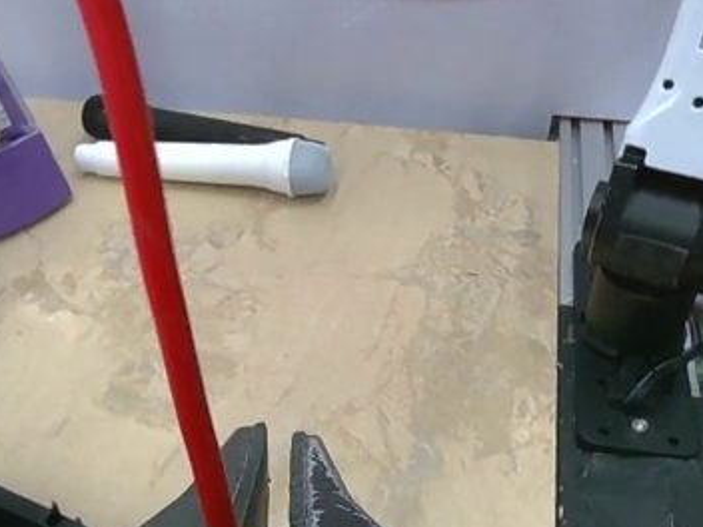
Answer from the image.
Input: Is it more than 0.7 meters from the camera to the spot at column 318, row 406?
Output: no
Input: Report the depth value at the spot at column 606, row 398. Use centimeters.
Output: Close to 49.2 centimeters.
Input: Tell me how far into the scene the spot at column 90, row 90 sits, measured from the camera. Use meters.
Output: The spot at column 90, row 90 sits about 0.838 meters away.
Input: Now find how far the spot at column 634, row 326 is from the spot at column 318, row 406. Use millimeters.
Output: 207 millimeters or so.
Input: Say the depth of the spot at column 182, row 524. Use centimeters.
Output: Roughly 9.5 centimeters from the viewpoint.
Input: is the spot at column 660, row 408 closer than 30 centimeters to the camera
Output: no
